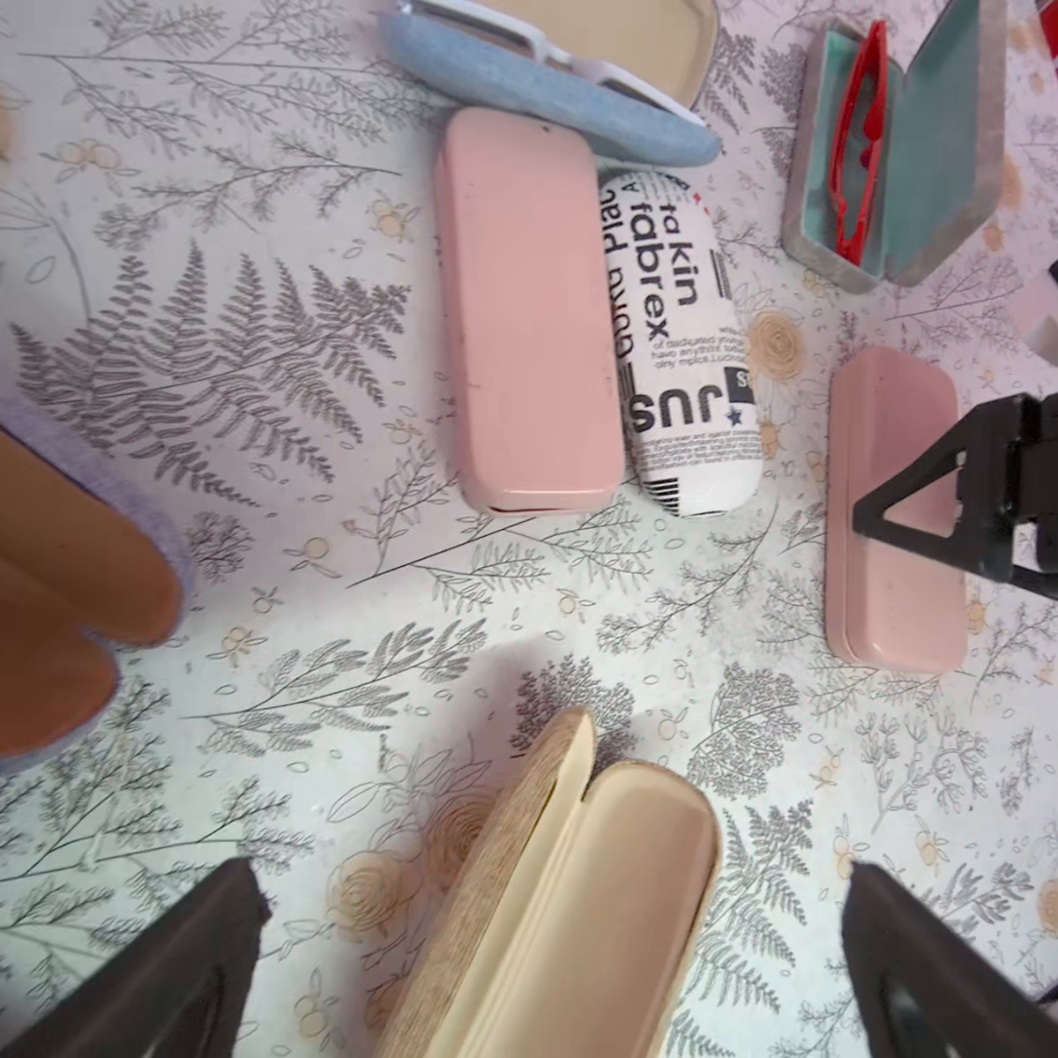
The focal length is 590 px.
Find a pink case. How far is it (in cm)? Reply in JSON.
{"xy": [532, 358], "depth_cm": 24.5}
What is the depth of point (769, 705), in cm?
29.7
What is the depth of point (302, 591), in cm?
22.9
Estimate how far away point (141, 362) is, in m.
0.22
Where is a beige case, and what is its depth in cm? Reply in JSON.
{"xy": [549, 972], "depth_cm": 23.7}
